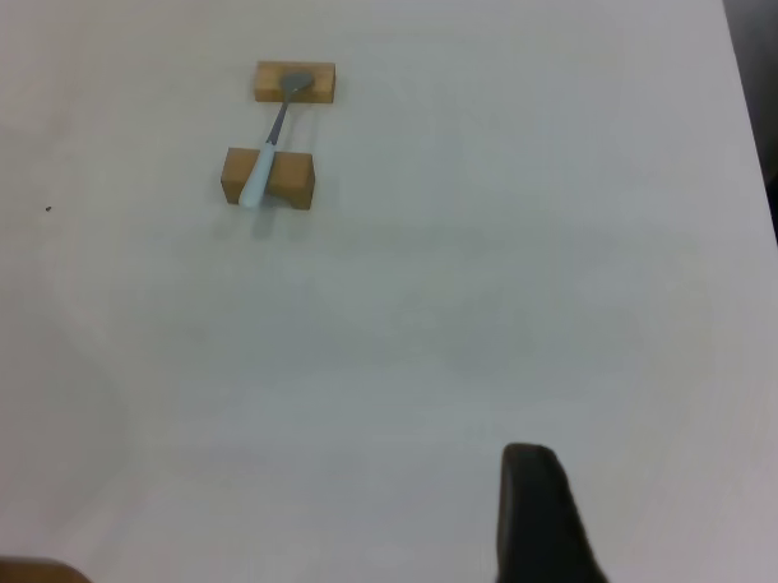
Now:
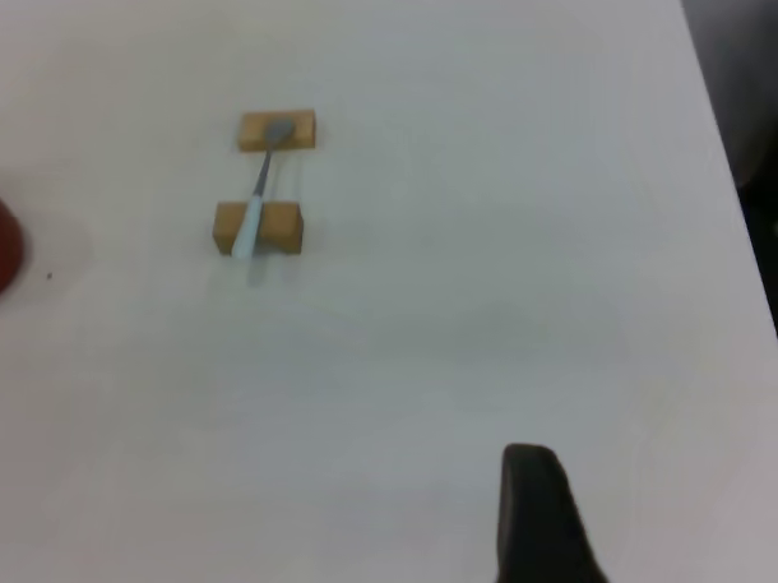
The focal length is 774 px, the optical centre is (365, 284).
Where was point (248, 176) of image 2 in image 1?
[261, 125]
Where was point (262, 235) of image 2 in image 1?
[271, 185]
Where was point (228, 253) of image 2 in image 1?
[235, 200]
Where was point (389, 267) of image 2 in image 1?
[400, 231]
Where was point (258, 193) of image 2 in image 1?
[271, 142]
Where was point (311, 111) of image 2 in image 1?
[332, 66]
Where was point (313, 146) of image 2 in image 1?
[331, 101]
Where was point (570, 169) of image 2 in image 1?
[595, 148]
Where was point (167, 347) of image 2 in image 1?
[164, 292]
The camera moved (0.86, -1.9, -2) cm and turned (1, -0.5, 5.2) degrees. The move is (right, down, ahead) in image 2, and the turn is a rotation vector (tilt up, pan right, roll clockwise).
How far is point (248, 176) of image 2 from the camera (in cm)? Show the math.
Match in image 1: (261, 125)
Lens distortion: small
With the camera's turn undone = (261, 125) rotated by (-1, 0.5, -5.2) degrees = (255, 149)
Parallax in y = 149 − 176 = -27 px
Pixels from centre = 149 − 284 = -135 px
Depth = (focal length × move down − pixels from centre × move ahead) / parallax = (774 × (-1.9) − (-135) × (-2)) / (-27) = (-1470.6 − 270) / (-27) = -1740.6 / (-27) = 64.5 cm
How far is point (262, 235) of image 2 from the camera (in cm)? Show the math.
Match in image 1: (271, 185)
Lens distortion: small
With the camera's turn undone = (271, 185) rotated by (-1, 0.5, -5.2) degrees = (270, 207)
Parallax in y = 207 − 235 = -28 px
Pixels from centre = 207 − 284 = -77 px
Depth = (focal length × move down − pixels from centre × move ahead) / parallax = (774 × (-1.9) − (-77) × (-2)) / (-28) = (-1470.6 − 154) / (-28) = -1624.6 / (-28) = 58.0 cm
